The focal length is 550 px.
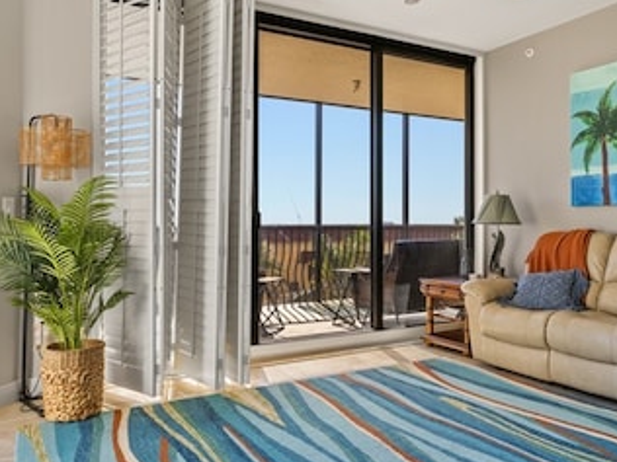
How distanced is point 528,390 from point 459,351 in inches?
40.8

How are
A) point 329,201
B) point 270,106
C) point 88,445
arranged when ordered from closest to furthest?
point 88,445 → point 270,106 → point 329,201

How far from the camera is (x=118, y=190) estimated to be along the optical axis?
3.64 metres

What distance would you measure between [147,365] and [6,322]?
35.8 inches

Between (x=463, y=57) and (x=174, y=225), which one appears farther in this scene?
(x=463, y=57)

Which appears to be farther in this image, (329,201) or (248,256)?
(329,201)

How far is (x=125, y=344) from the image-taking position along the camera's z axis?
12.0 ft

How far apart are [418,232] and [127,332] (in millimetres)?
3413

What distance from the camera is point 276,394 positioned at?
11.7ft

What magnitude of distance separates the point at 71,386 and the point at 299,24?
3209 millimetres

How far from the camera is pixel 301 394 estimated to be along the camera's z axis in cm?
357

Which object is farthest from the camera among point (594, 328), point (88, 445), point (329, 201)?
point (329, 201)

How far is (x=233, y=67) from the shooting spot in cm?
384

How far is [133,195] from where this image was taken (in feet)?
11.7

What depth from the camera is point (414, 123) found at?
18.4 feet

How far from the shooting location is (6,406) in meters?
3.44

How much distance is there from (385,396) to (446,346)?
1.44m

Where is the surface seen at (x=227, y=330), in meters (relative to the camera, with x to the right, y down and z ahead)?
(-0.56, 0.69, 3.88)

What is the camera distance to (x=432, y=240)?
17.9 ft

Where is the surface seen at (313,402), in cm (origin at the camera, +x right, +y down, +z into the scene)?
(3, 105, 342)

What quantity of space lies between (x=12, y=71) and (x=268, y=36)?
2.02m

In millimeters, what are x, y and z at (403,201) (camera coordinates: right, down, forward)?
(970, -307, 5572)

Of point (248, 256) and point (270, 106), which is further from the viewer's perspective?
point (270, 106)
